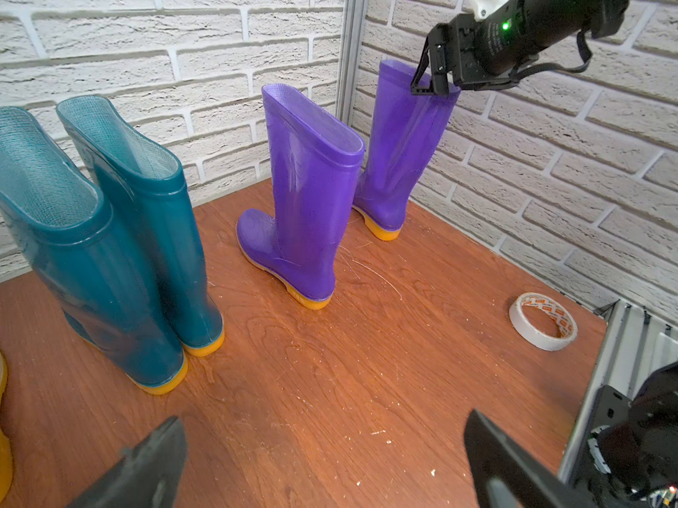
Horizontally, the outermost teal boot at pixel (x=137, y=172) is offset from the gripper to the left.
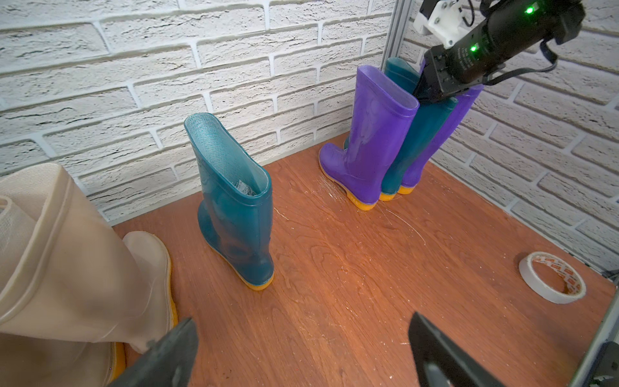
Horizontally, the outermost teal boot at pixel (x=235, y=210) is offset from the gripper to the left.
